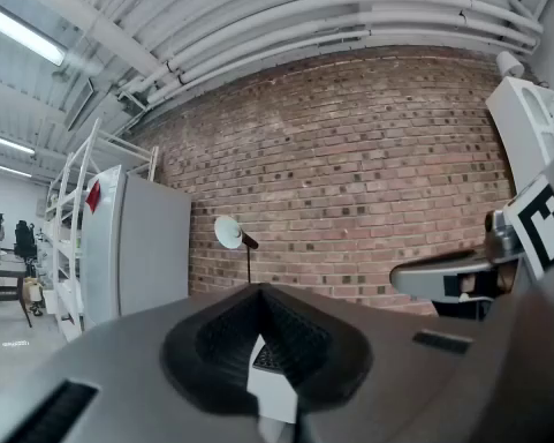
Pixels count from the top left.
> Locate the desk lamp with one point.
x=232, y=237
